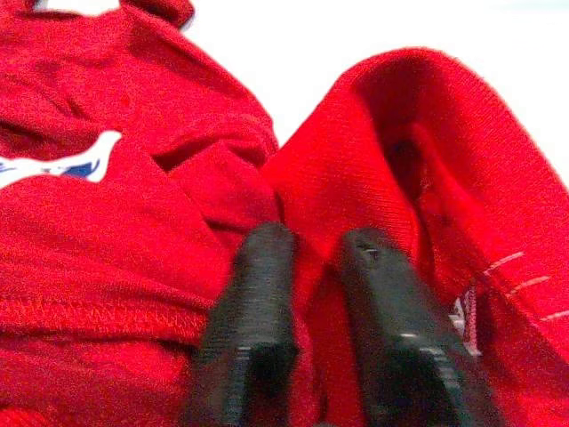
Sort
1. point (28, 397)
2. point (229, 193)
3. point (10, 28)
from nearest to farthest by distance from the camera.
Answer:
point (28, 397), point (229, 193), point (10, 28)

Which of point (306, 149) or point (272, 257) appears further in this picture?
point (306, 149)

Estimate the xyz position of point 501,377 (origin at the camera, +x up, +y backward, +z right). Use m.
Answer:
(-0.035, -0.076, 0.046)

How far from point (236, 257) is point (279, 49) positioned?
0.468 feet

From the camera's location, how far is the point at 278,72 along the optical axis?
0.176 meters

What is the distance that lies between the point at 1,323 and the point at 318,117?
3.36 inches

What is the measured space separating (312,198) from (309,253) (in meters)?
0.016

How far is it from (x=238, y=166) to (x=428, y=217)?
0.058m

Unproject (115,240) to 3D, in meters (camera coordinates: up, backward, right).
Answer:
(-0.006, -0.086, -0.041)

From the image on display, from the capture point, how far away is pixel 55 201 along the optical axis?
0.089 meters

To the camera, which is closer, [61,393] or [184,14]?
[61,393]

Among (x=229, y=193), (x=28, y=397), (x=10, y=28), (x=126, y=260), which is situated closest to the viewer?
(x=28, y=397)

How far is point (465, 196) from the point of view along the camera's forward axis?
0.288 feet

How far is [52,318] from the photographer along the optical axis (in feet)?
0.231

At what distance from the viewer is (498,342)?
0.256 ft

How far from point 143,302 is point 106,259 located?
15 mm

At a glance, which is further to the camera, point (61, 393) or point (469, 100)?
point (469, 100)

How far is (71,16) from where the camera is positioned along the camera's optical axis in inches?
8.15

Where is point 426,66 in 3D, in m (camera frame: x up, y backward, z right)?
(0.037, -0.088, 0.035)

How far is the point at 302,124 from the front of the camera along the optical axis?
4.12 inches

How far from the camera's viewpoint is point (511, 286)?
73 mm

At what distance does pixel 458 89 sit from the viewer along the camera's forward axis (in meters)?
0.086

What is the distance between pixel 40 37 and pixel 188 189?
0.154 metres
